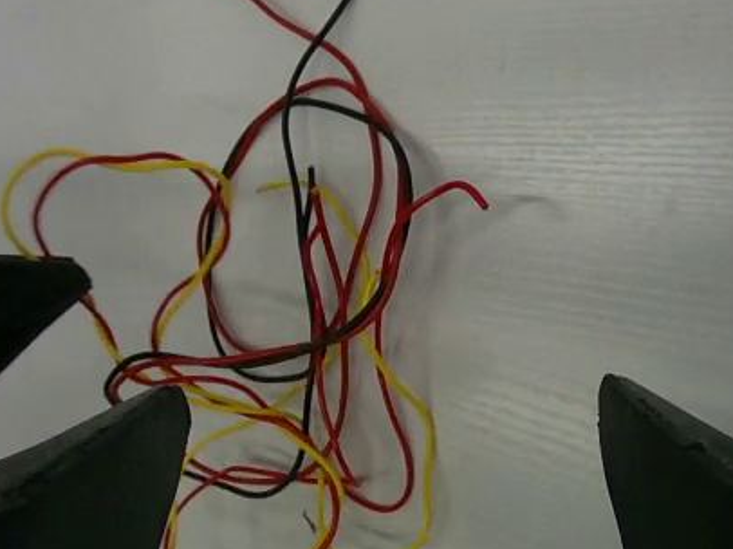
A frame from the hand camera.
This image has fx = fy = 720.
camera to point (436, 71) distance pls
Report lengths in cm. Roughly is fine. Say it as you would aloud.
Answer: Twenty-nine centimetres
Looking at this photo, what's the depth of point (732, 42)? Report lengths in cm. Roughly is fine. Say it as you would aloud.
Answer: Twenty-two centimetres
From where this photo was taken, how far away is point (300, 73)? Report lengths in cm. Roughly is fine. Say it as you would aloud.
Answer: Thirty-four centimetres
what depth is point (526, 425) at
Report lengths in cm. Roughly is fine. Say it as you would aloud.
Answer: Twenty-seven centimetres
